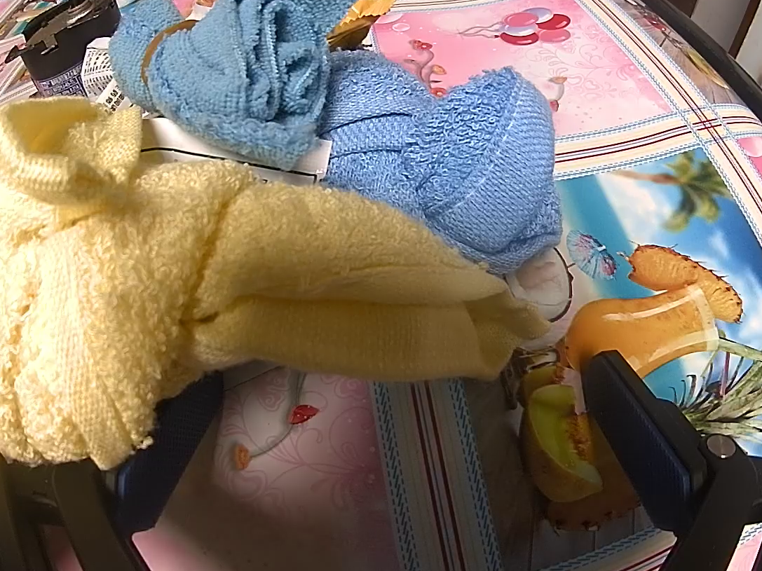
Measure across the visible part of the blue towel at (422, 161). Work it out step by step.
Real span ≈ 5.6 cm
Opposite edges: (332, 150), (553, 177)
Span in the image = √((553 - 332)² + (177 - 150)²) = 223 px
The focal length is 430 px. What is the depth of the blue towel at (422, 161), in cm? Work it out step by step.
Distance = focal length · real span / span in the image = 430 · 5.6 / 223 = 10.8 cm
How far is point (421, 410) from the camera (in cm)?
10.8
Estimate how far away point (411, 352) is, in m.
0.079
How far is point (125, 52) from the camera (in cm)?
9.4
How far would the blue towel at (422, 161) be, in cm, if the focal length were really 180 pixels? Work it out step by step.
Distance = focal length · real span / span in the image = 180 · 5.6 / 223 = 4.5 cm
